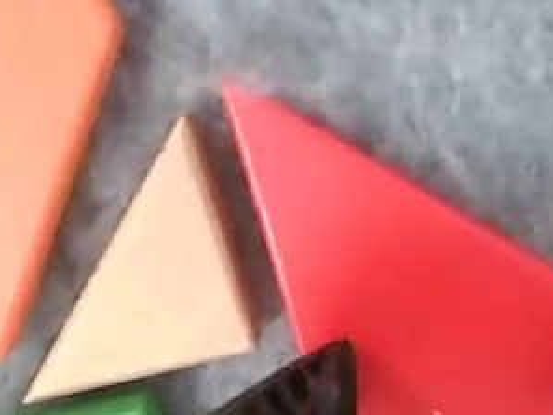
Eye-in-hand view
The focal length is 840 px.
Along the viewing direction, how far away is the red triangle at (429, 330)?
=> 118 millimetres
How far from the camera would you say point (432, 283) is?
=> 116 millimetres
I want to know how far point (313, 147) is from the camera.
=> 117 millimetres
